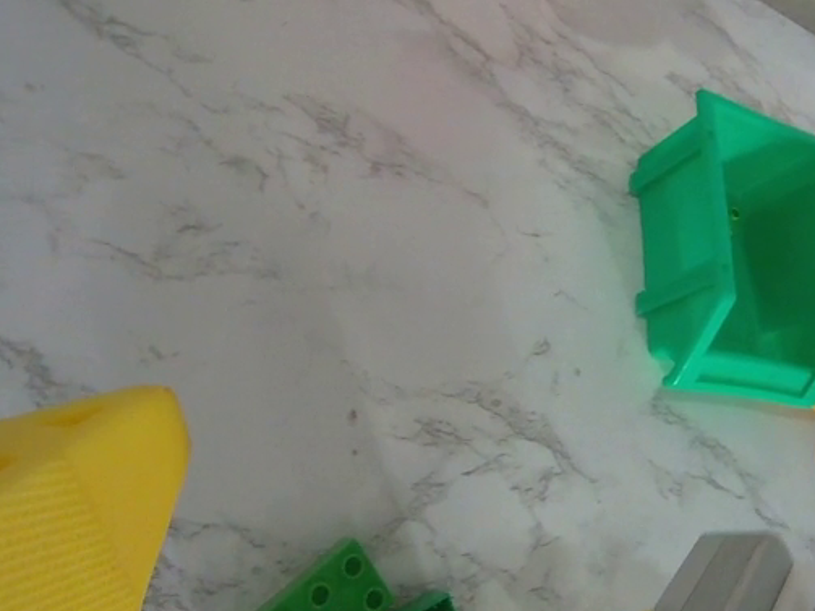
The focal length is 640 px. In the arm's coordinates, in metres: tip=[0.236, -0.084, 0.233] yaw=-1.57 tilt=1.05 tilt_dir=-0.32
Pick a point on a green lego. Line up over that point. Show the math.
Green lego: at (342, 587)
Going straight down, the gripper lands at: (257, 489)
Error right in the image ≈ 0.036 m
Error up in the image ≈ -0.037 m
Image right, in the arm's axes = (cos(yaw), sin(yaw)) = (cos(-1.57), sin(-1.57)) = (0.001, -1.000)
Image up, in the arm's axes = (-sin(yaw), cos(yaw)) = (1.000, 0.001)
Move = error right · image right + error up · image up = 0.036 · (0.001, -1.000) + (-0.037) · (1.000, 0.001) = (-0.037, -0.036) m
Target = tip + move = (0.236, -0.084) + (-0.037, -0.036) = (0.199, -0.120) m
Length of the move = √((-0.037)² + (-0.036)²) = 0.052 m
Lined up already (within 0.02 m)? 0.052 ≥ 0.02, so no
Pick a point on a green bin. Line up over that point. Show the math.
Green bin: at (749, 302)
Going straight down, the gripper lands at: (257, 489)
Error right in the image ≈ 0.318 m
Error up in the image ≈ 0.137 m
Image right, in the arm's axes = (cos(yaw), sin(yaw)) = (cos(-1.57), sin(-1.57)) = (0.001, -1.000)
Image up, in the arm's axes = (-sin(yaw), cos(yaw)) = (1.000, 0.001)
Move = error right · image right + error up · image up = 0.318 · (0.001, -1.000) + 0.137 · (1.000, 0.001) = (0.137, -0.318) m
Target = tip + move = (0.236, -0.084) + (0.137, -0.318) = (0.373, -0.402) m
Length of the move = √(0.137² + (-0.318)²) = 0.346 m
Lined up already (within 0.02 m)? 0.346 ≥ 0.02, so no
